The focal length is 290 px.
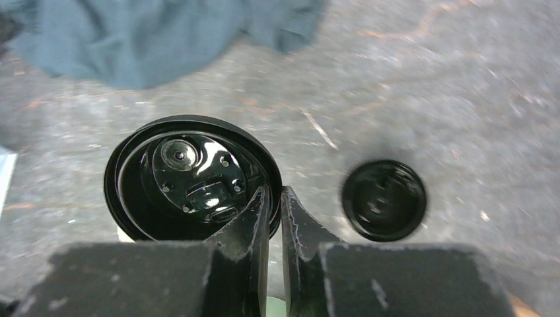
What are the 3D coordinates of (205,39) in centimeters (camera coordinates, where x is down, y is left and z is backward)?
(-16.3, 9.9, -38.6)

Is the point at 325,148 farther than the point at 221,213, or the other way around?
the point at 325,148

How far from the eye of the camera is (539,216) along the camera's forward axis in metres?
0.340

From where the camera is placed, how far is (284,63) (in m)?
0.385

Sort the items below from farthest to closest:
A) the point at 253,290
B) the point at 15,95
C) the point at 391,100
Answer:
the point at 15,95, the point at 391,100, the point at 253,290

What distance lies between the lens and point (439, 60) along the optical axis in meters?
0.351

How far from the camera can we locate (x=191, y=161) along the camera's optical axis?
0.494 ft

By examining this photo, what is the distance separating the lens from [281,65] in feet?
1.265

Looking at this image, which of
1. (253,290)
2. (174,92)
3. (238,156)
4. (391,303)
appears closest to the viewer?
(391,303)

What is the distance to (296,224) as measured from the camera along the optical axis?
0.304 ft

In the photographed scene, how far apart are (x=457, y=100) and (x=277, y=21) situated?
0.247 meters

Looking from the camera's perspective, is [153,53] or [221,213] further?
[153,53]

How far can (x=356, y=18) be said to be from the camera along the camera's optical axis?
366mm

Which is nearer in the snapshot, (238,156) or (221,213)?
(238,156)

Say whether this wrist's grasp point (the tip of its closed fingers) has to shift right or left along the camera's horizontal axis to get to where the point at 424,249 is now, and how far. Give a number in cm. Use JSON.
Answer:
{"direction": "right", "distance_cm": 1.9}

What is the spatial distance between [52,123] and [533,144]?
0.681 meters

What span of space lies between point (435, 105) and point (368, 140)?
0.302 feet

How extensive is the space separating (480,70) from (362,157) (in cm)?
17.4

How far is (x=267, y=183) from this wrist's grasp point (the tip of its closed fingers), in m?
0.008

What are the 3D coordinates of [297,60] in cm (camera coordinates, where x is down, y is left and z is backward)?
(-13.3, -2.5, -38.2)

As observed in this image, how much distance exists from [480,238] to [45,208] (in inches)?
25.48

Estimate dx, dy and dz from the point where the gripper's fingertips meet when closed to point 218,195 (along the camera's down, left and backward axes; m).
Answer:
(0.003, 0.032, -0.011)

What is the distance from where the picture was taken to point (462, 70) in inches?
13.64

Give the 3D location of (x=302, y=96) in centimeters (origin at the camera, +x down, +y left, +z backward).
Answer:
(-8.4, -3.2, -38.3)

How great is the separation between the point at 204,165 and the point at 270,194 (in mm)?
38

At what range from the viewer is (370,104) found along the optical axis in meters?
0.368

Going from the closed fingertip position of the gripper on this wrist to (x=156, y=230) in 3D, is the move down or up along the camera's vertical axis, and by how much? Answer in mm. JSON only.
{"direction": "down", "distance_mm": 23}
